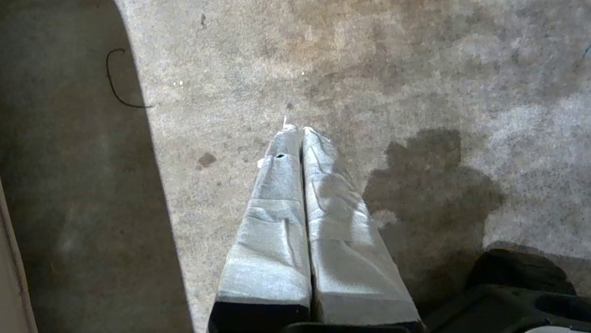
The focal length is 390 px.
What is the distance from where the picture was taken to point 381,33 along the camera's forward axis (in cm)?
53.1

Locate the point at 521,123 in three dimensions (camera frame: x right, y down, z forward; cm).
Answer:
(31.1, -6.0, 56.0)

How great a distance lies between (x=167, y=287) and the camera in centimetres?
54.7

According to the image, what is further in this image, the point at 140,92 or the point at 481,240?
the point at 481,240

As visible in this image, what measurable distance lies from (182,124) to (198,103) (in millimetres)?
36

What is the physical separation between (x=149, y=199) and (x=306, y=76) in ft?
0.922

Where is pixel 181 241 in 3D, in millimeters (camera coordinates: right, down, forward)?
(-164, 108, 542)

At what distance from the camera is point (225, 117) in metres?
0.528

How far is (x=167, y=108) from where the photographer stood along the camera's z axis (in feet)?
1.709

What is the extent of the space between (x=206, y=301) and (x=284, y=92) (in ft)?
1.048

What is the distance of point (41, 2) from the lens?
492 millimetres

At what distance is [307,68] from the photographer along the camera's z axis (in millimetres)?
529

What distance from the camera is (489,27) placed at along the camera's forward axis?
541 millimetres

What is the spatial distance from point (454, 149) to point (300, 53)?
0.830 feet

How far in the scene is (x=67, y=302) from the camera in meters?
0.538

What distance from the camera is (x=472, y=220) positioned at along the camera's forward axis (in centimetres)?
57.0

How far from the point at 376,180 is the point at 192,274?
0.295 metres

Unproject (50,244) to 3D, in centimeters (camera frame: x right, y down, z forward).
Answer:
(-35.5, 11.3, 52.7)

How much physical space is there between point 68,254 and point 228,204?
24.5cm

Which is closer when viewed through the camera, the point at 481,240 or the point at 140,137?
the point at 140,137

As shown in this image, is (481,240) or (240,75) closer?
(240,75)
